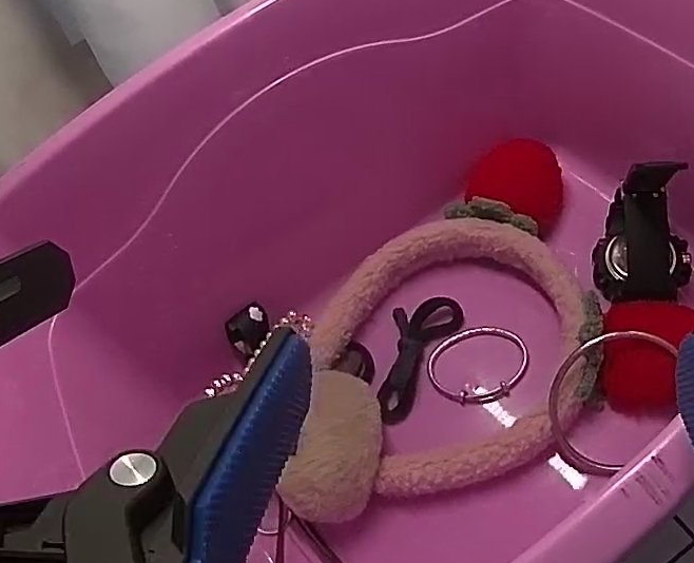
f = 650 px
Does the spot at (x=34, y=208) lie farther from the camera than the spot at (x=507, y=418)?
nope
distance from camera to the spot at (x=429, y=368) (cm)? Tell me briefly.
The estimated depth of the spot at (x=429, y=368) from the camera is 35.5 centimeters.
Does the spot at (x=253, y=304) appear closer to the camera than the spot at (x=258, y=421) in this picture?
nope
What's the range from the camera to the spot at (x=475, y=256) (cm)? Tell me briefly.
The camera is separated from the spot at (x=475, y=256) by 37.7 centimeters.
